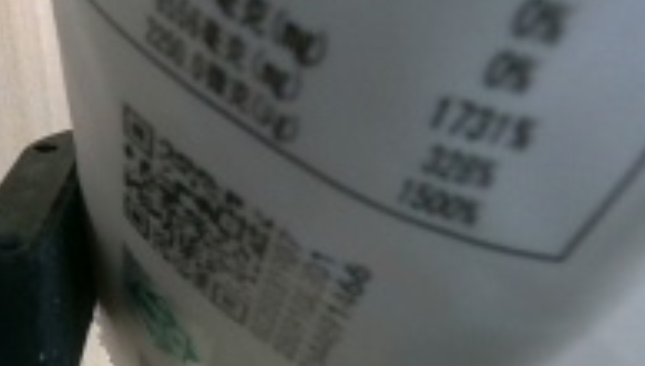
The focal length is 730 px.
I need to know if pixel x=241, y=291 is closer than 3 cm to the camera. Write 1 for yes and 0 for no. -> 0
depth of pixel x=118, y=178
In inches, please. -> 2.6 in
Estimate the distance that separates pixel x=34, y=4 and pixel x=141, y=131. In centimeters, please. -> 13.1 cm
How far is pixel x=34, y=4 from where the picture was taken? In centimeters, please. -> 17.1 cm
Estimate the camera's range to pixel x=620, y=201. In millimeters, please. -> 46 mm
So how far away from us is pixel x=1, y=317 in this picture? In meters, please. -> 0.070 m
